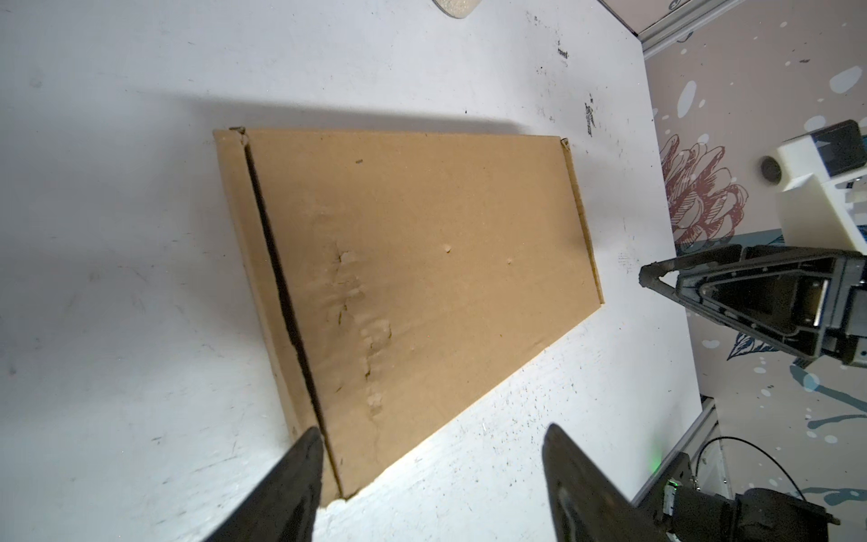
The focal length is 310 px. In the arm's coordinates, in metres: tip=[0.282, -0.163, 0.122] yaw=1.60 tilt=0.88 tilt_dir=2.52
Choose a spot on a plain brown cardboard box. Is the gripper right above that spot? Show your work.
Plain brown cardboard box: pixel (429, 275)
Where the gripper would land: (350, 403)
Offset right in the picture ≈ 0.045 m
Offset up in the picture ≈ 0.061 m
Picture right, in the arm's axes = (cos(yaw), sin(yaw)) = (cos(1.60), sin(1.60)) = (-0.029, 1.000)
Picture up, in the arm's axes = (-sin(yaw), cos(yaw)) = (-1.000, -0.029)
Move = offset right · picture right + offset up · picture up = 0.045 · (-0.029, 1.000) + 0.061 · (-1.000, -0.029) = (-0.062, 0.043) m
Target = tip + move = (0.282, -0.163) + (-0.062, 0.043) = (0.220, -0.120) m
Distance to move = √((-0.062)² + 0.043²) = 0.075 m
Lined up (within 0.02 m)? 0.075 ≥ 0.02, so no
